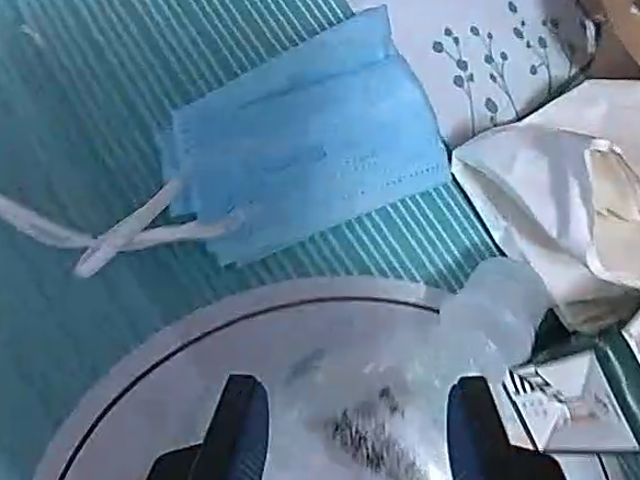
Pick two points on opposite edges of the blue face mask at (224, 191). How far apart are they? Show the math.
True size ≈ 5.4 cm
Endpoints: (183, 105), (258, 260)
Size in the image = √((258 − 183)² + (260 − 105)²) = 172 px
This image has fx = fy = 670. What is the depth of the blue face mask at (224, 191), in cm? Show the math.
Distance = focal length × true size ÷ size in the image = 670 × 5.4 ÷ 172 = 21.0 cm
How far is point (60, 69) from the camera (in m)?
0.196
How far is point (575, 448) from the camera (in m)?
0.219
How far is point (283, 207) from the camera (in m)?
0.211
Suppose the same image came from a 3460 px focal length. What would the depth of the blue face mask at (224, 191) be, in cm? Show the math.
Distance = focal length × true size ÷ size in the image = 3460 × 5.4 ÷ 172 = 108.6 cm
